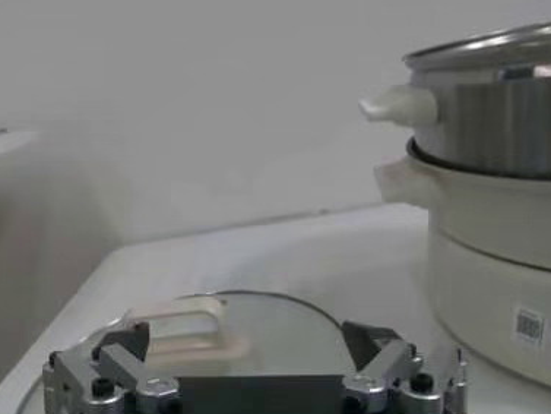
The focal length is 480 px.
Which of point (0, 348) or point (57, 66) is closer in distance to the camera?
point (57, 66)

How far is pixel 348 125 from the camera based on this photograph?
70.6 centimetres

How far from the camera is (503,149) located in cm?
29.6

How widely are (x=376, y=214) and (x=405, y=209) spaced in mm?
40

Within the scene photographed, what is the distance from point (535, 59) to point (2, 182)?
73.9 cm

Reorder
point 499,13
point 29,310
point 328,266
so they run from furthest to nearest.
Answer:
1. point 29,310
2. point 499,13
3. point 328,266

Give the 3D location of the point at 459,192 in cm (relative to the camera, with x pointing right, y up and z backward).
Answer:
(12.0, 0.9, -33.1)

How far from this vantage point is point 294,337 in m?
0.428

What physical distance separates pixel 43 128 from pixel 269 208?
1.213 ft

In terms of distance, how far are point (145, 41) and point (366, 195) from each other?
0.391m

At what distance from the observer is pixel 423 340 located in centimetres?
40.7

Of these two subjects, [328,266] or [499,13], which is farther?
[499,13]

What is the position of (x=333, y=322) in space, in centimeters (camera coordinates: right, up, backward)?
(5.2, -10.5, -44.2)

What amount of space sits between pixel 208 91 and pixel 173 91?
0.051m

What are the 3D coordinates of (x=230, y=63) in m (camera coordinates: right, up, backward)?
(-0.066, 0.202, -0.680)

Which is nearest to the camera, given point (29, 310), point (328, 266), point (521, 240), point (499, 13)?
point (521, 240)

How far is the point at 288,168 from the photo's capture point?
2.380 feet

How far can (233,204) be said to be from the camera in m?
0.741

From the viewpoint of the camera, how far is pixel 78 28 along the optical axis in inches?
26.13

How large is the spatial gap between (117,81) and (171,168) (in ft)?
0.493

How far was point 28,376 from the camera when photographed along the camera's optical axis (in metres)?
0.423

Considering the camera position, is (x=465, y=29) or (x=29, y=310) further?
(x=29, y=310)

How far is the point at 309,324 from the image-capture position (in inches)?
17.47
